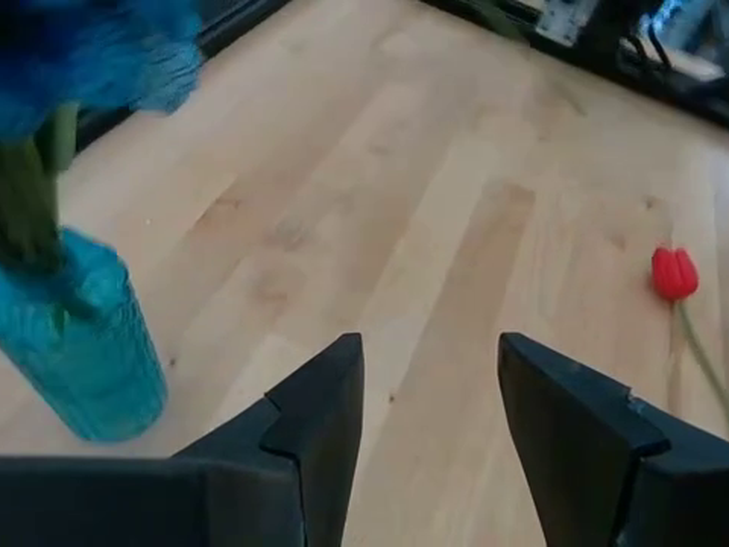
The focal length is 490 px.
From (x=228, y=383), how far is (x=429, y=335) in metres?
0.14

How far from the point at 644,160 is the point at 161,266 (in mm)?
509

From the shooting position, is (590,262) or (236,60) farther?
(236,60)

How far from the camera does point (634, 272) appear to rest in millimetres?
428

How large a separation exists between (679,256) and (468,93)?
0.926ft

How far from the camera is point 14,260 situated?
6.58 inches

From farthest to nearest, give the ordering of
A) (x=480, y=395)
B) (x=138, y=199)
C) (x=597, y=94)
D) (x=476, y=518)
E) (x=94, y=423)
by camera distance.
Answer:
(x=597, y=94), (x=138, y=199), (x=480, y=395), (x=476, y=518), (x=94, y=423)

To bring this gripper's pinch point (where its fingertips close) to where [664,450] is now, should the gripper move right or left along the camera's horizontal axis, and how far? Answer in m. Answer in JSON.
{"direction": "right", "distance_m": 0.021}

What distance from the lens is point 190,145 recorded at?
0.42m

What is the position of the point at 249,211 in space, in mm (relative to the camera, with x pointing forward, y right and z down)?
(392, -90, -48)

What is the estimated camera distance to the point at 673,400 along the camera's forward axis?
35.5 cm

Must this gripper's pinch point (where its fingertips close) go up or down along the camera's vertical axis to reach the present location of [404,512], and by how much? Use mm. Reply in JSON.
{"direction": "down", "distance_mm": 118}

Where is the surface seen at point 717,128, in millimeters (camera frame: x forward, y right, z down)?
(614, 460, -189)

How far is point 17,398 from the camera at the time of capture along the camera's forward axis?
0.28m

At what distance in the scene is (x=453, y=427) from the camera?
315 millimetres

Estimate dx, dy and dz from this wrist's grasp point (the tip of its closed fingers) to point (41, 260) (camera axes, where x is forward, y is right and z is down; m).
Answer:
(0.063, -0.125, -0.025)

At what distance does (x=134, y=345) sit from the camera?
232mm

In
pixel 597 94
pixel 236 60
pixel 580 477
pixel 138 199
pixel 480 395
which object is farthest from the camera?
pixel 597 94

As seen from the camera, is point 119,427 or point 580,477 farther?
point 119,427

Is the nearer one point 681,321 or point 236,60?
point 681,321

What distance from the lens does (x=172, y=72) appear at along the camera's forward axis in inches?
3.51

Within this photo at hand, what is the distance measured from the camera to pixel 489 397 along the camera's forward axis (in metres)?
0.33

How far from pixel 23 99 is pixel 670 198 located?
567mm

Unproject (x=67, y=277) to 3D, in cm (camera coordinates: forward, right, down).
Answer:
(18.7, -11.0, 0.1)

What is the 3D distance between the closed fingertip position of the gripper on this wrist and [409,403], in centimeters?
22.2

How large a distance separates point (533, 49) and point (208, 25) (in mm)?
408

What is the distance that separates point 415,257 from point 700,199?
0.35 metres
